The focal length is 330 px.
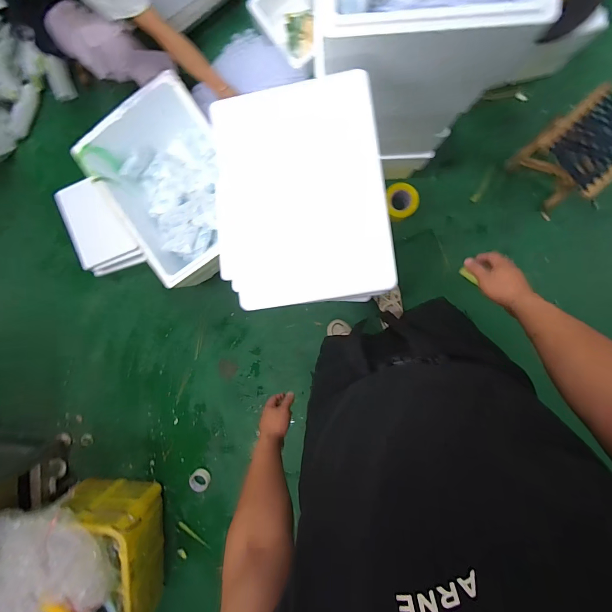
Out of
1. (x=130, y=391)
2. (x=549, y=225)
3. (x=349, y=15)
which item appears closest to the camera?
(x=349, y=15)

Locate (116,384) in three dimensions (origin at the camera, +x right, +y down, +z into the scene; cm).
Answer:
(-88.0, 36.4, 151.9)

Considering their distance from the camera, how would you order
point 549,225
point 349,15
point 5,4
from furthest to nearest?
point 549,225 → point 5,4 → point 349,15

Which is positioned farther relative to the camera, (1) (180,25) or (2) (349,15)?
(1) (180,25)

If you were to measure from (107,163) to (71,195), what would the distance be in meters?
0.27

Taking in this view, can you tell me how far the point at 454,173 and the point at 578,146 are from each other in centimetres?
38.8

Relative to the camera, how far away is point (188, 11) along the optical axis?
115.3 centimetres

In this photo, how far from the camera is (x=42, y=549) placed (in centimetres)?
112.0

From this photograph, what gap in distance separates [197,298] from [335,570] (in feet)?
4.29

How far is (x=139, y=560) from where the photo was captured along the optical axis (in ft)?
4.26

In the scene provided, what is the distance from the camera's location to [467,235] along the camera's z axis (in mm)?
1417

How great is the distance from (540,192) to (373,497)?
143.5 centimetres

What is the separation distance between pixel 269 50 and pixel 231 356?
49.91 inches

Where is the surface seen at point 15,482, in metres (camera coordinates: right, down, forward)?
(-1.171, 0.711, 1.313)

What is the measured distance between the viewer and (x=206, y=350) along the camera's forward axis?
1.48 meters

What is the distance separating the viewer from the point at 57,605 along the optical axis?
1097 millimetres

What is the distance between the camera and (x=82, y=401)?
1560mm

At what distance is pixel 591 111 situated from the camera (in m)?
1.08

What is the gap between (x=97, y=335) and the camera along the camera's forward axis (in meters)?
1.51

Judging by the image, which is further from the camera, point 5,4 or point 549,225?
point 549,225

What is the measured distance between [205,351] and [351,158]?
46.25 inches

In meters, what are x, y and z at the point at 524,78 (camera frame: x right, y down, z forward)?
(0.831, -0.863, 1.239)

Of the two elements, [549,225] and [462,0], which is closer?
[462,0]
